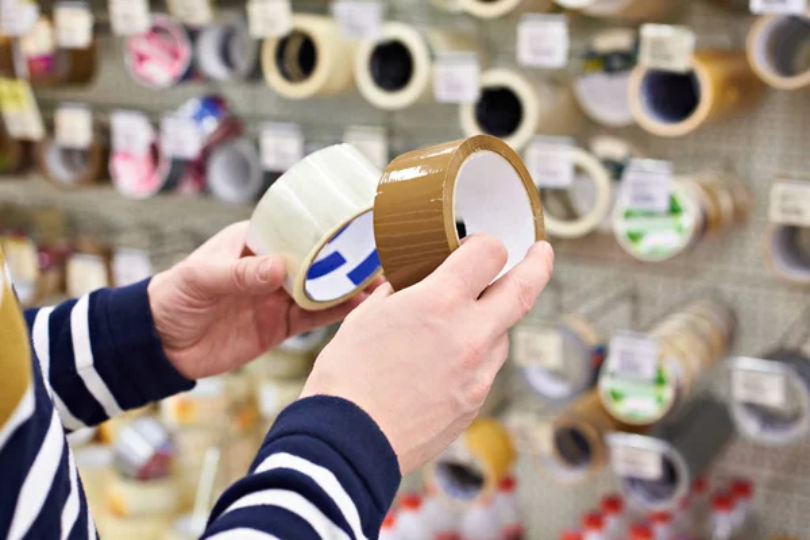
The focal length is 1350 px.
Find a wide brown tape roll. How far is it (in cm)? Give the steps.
Position in the image: (448, 200)
Edge pixels: (374, 232), (531, 178)
Size in the image = sqrt((531 - 374)^2 + (232 - 178)^2) = 166 px
True size: about 9.1 cm
Distance = focal length * true size / size in the image = 1350 * 9.1 / 166 = 74.0 cm
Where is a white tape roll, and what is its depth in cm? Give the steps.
Position in the image: (321, 226)
Edge pixels: (313, 308), (328, 147)
Size in the image = sqrt((328 - 313)^2 + (308 - 147)^2) = 162 px
True size: about 10.2 cm
Distance = focal length * true size / size in the image = 1350 * 10.2 / 162 = 85.0 cm
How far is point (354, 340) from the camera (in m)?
0.682
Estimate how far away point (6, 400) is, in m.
0.609
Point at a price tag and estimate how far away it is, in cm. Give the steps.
Position in the image: (759, 388)
Edge pixels: (732, 381), (786, 393)
Size in the image = sqrt((786 - 732)^2 + (393 - 381)^2) = 55 px
True size: about 4.8 cm
Distance = focal length * true size / size in the image = 1350 * 4.8 / 55 = 117.8 cm
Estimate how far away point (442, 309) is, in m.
0.678
